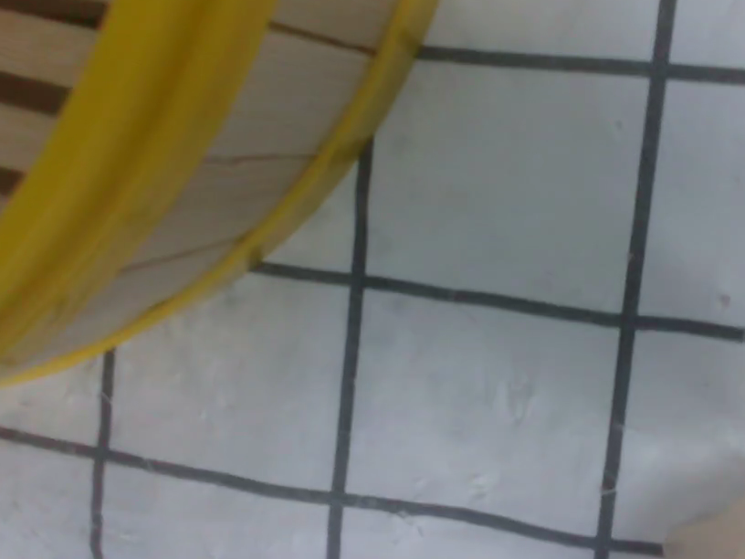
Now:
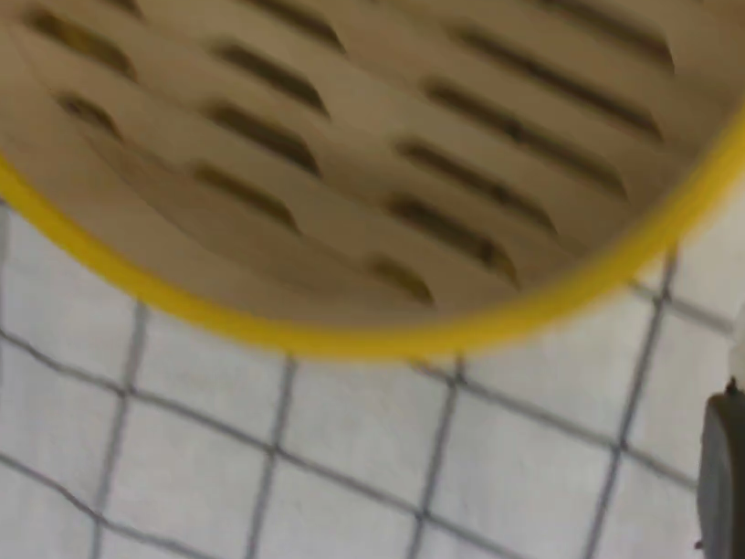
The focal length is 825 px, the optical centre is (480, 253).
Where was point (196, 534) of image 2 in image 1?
out of view
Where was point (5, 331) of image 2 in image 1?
out of view
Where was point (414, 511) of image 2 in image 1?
out of view
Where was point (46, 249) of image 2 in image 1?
out of view
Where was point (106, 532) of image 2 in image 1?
out of view
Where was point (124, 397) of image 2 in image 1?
out of view
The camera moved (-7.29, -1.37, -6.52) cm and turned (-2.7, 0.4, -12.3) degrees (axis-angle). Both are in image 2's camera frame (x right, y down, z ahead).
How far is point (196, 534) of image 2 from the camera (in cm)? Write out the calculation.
In image 1: out of view, so can't triangulate
Depth by eye ≈ 25.9 cm
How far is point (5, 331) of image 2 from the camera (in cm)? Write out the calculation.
In image 1: out of view, so can't triangulate
Depth by eye ≈ 26.1 cm
